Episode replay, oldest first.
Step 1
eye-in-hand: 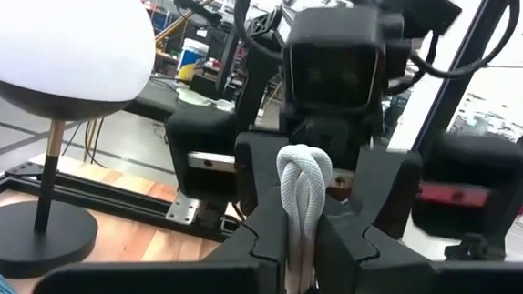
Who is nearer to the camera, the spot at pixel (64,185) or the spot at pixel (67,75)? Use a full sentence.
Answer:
Of the two, the spot at pixel (64,185) and the spot at pixel (67,75), the one nearest the camera is the spot at pixel (67,75).
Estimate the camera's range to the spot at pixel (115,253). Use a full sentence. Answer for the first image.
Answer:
In camera coordinates, the spot at pixel (115,253) has a depth of 18.6 inches.
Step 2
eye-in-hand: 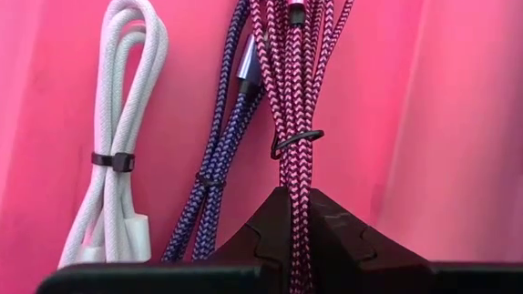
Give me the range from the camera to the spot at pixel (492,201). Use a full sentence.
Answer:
The range from the camera to the spot at pixel (492,201) is 4.6 inches.
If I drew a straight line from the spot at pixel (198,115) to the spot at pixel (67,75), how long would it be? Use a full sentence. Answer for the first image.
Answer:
The distance from the spot at pixel (198,115) to the spot at pixel (67,75) is 9.7 inches.
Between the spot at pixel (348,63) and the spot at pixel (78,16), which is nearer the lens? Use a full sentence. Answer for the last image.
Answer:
Comparing the spot at pixel (78,16) with the spot at pixel (348,63), the nearer to the camera is the spot at pixel (78,16).
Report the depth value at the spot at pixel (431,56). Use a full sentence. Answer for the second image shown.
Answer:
The spot at pixel (431,56) lies at roughly 6.1 inches from the camera.
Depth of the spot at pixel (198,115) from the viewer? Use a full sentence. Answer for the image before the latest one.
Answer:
The z-distance from the camera to the spot at pixel (198,115) is 7.0 inches.
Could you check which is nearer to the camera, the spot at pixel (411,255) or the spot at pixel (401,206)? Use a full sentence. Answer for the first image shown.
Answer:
In the comparison between the spot at pixel (411,255) and the spot at pixel (401,206), the closer to the camera is the spot at pixel (411,255).
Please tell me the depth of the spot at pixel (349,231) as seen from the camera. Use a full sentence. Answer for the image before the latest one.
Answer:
From the lens, the spot at pixel (349,231) is about 2.8 inches away.
